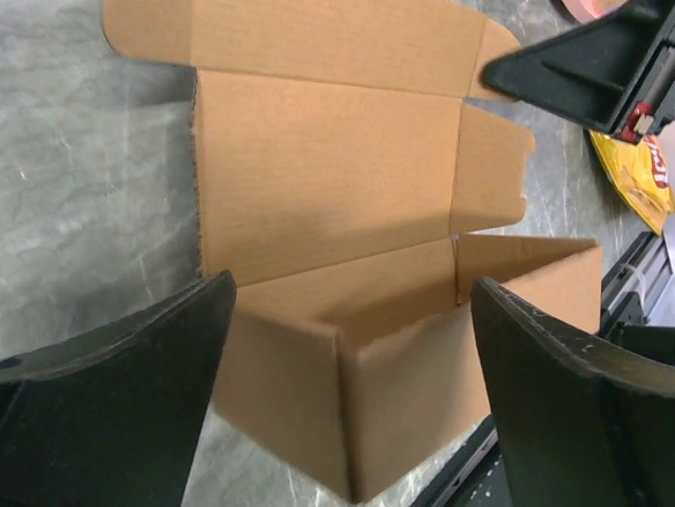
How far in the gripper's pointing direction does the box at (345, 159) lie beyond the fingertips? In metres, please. Approx. 0.092 metres.
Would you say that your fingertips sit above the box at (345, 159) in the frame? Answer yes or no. No.
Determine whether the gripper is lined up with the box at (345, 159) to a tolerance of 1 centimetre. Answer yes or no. No.
